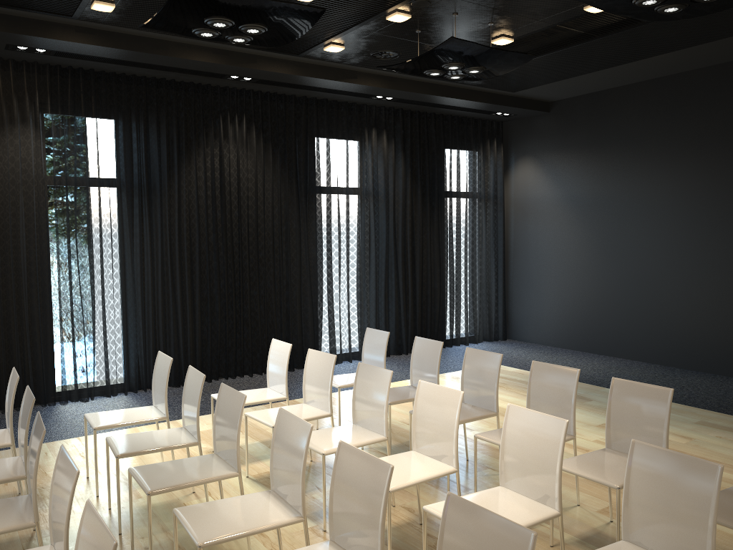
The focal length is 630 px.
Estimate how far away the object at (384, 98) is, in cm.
835.3
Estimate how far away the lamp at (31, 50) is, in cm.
603.3
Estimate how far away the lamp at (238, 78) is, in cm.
722.4
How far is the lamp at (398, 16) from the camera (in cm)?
562.4
